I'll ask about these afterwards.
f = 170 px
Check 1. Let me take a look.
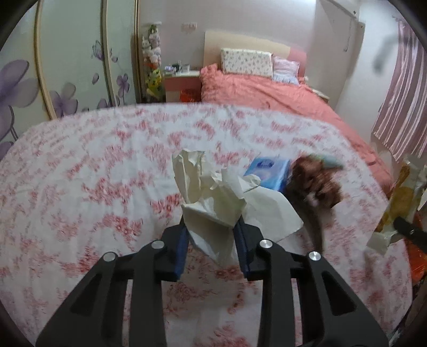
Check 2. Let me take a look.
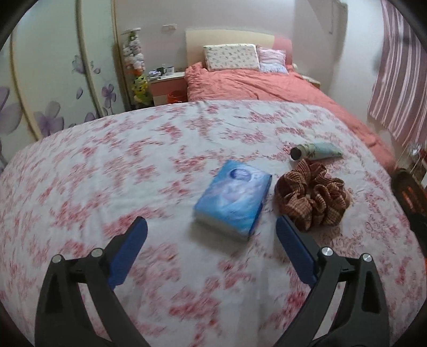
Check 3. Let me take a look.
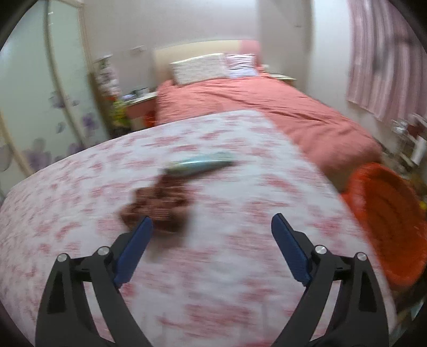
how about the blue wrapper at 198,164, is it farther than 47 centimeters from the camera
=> No
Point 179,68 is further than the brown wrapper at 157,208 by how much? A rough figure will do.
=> 147 centimeters
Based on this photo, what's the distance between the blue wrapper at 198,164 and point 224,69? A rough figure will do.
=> 198 centimeters
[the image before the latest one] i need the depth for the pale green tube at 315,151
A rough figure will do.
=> 19 centimeters
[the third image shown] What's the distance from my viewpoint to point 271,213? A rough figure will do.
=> 18 centimeters
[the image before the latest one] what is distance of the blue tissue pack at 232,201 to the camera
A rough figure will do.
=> 14 centimeters
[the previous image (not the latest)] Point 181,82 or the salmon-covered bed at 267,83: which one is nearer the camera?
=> The salmon-covered bed at 267,83
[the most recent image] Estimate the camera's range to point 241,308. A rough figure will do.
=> 11 centimeters
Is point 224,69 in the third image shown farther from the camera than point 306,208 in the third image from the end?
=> Yes
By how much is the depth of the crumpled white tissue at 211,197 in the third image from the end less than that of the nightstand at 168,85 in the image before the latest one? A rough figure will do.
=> 152 centimeters
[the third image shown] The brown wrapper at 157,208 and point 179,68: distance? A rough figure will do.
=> 198 centimeters
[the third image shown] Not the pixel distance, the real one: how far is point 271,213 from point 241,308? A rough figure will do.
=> 11 centimeters
